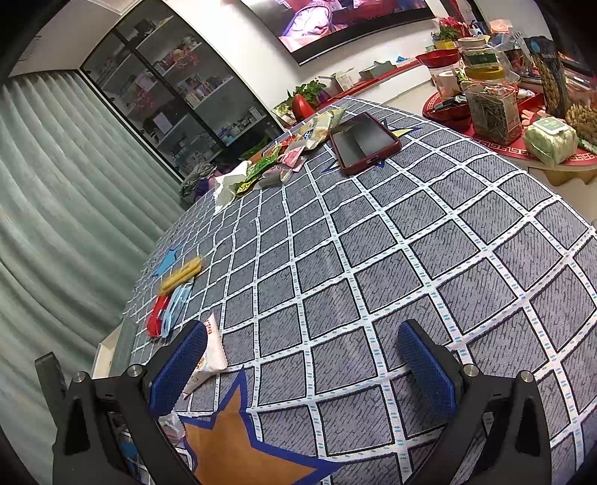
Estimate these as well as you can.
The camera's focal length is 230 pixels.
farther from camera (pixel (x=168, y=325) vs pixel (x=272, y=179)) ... pixel (x=272, y=179)
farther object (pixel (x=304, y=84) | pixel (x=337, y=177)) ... pixel (x=304, y=84)
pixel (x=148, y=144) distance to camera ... 146.6 centimetres
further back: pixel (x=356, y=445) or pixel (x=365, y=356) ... pixel (x=365, y=356)
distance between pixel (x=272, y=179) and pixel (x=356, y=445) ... 34.0 centimetres
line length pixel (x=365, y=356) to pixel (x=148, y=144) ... 212.7 centimetres
